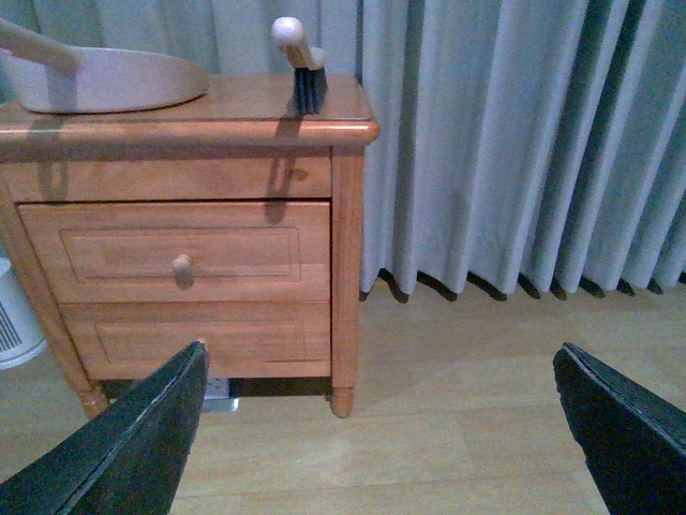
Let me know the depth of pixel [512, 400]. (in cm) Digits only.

80.1

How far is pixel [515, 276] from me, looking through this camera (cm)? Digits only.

96.3

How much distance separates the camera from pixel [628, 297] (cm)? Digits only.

108.2

